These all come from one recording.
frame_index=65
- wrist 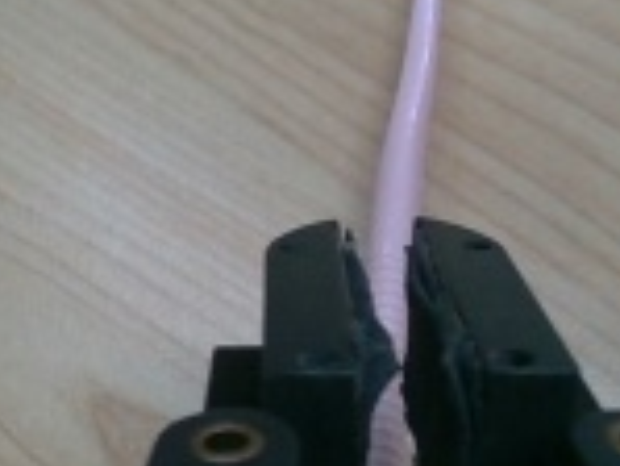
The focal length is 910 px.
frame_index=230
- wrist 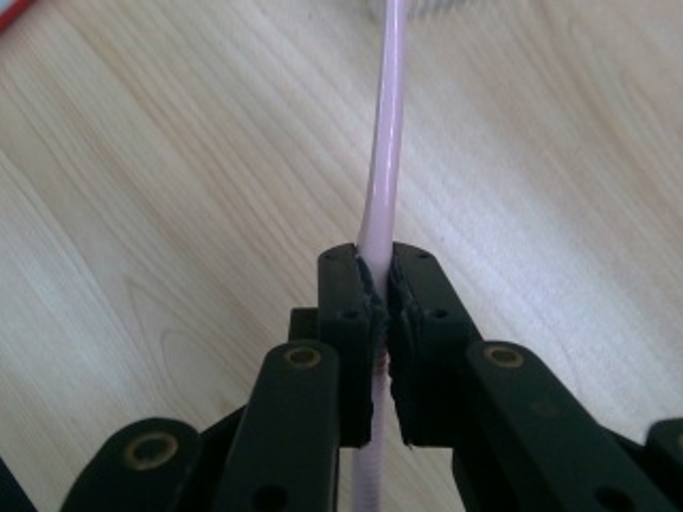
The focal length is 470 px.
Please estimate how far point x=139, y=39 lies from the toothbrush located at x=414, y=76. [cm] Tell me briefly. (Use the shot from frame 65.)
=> Close to 5.5 centimeters.
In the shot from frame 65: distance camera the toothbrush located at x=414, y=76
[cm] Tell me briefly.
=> The camera is 16.7 centimeters from the toothbrush located at x=414, y=76.
